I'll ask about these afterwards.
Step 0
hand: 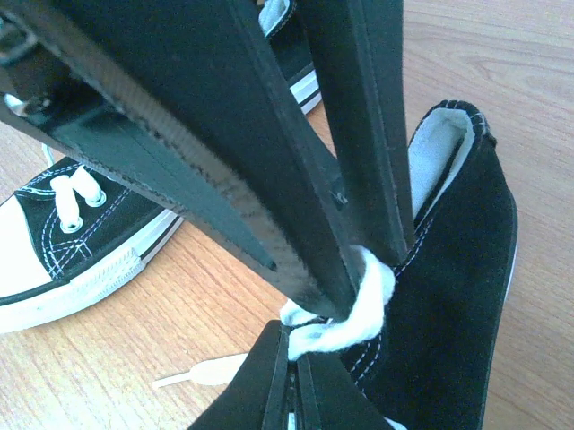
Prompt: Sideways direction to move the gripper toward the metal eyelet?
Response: left

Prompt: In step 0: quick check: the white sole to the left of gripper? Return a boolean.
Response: true

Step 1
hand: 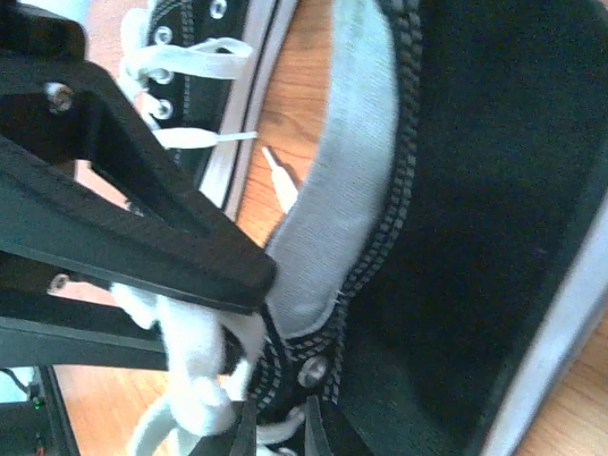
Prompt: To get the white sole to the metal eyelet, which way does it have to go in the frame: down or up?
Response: up

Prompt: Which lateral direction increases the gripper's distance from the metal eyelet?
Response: right

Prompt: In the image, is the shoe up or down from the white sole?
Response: up

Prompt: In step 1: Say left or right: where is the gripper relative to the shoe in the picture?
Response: right

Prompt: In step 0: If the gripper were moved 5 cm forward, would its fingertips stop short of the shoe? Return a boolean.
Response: true

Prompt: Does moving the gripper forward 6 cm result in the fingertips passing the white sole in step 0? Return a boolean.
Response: false

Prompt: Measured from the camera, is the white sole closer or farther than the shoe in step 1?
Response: closer

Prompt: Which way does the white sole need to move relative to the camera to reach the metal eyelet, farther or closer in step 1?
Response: farther

